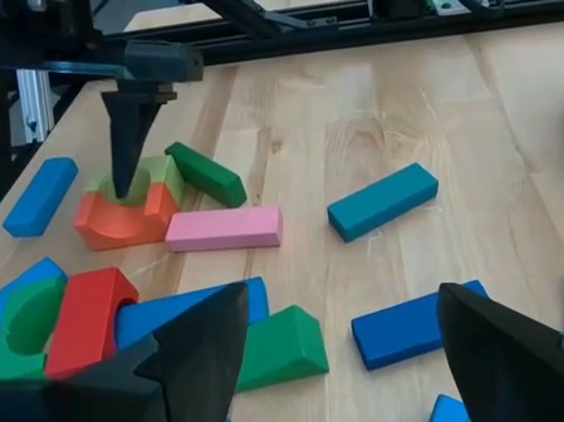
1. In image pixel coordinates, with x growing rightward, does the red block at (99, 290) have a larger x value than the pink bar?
no
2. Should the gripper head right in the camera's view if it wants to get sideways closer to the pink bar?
no
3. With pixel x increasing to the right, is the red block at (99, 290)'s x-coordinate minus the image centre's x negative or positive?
negative
